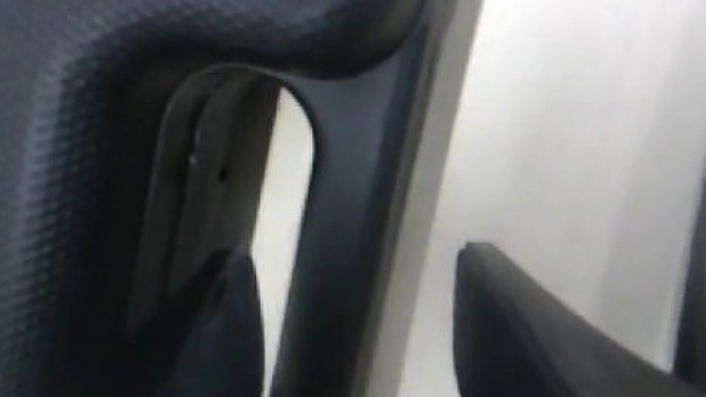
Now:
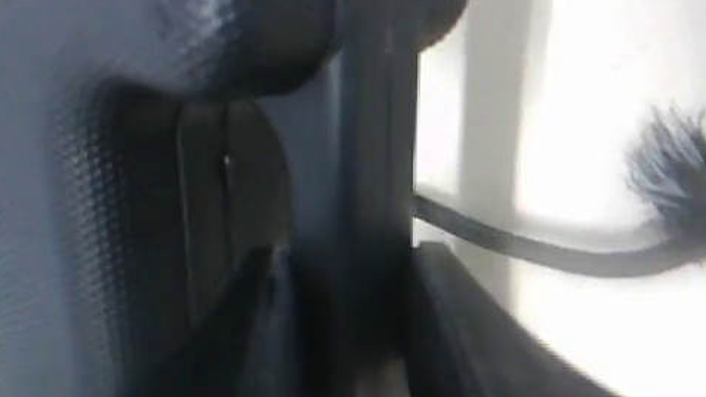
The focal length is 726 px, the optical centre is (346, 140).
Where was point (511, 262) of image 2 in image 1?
out of view
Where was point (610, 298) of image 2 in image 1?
out of view
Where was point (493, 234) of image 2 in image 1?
out of view
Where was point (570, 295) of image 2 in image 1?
out of view
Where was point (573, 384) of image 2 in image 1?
on the gripper
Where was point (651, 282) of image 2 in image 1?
out of view
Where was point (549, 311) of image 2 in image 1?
out of view
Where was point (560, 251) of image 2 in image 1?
out of view
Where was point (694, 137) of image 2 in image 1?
out of view
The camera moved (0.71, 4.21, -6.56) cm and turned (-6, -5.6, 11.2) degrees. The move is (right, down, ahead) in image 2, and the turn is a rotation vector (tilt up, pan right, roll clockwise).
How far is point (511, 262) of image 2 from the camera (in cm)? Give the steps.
Match in image 1: out of view, so can't triangulate
Depth: about 22.3 cm
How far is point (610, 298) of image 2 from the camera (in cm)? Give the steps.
Match in image 1: out of view, so can't triangulate
Depth: about 21.4 cm
